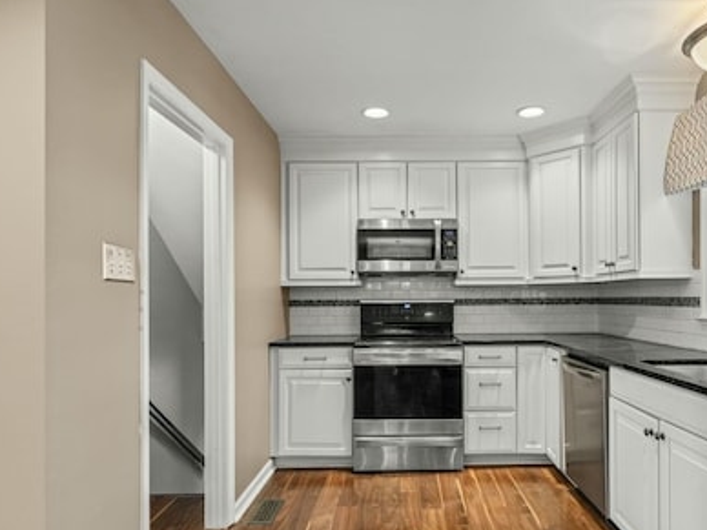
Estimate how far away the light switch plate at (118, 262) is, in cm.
177.4
